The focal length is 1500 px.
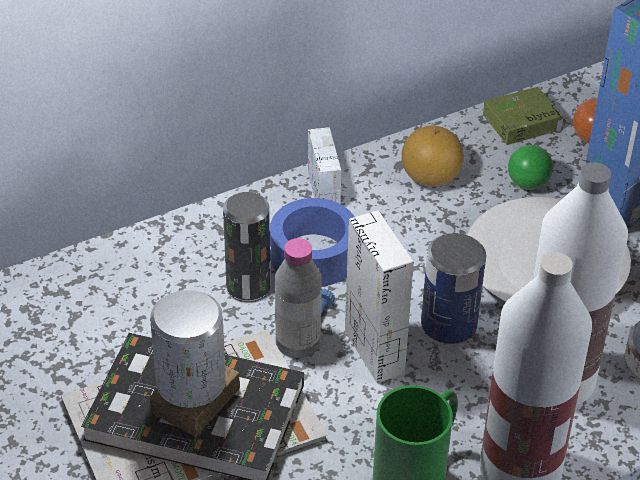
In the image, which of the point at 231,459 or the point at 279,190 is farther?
the point at 279,190

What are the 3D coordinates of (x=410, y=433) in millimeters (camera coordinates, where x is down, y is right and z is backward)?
(206, 96, -1598)

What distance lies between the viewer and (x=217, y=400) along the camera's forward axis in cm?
160.1

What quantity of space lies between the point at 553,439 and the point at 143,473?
43.1 cm

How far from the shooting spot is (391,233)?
5.271 feet

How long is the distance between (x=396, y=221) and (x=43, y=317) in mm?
453

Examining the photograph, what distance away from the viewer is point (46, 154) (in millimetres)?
2099

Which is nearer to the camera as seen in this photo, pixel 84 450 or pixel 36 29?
pixel 84 450

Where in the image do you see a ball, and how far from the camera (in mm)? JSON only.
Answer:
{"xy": [530, 167], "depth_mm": 1889}

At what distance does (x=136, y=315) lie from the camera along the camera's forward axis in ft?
5.78

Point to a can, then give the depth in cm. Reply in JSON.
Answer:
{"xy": [247, 245], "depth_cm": 171.2}

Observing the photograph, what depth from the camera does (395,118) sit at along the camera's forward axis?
2.41 m

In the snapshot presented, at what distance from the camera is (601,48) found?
100.44 inches

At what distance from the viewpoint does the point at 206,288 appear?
179.6 centimetres

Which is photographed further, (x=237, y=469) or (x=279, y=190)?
(x=279, y=190)

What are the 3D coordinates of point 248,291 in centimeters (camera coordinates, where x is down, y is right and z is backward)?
(6.1, -8.4, -176.5)

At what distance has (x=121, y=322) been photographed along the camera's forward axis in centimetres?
175.4

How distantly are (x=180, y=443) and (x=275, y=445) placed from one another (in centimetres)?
10.0

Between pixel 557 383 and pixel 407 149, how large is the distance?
529 mm
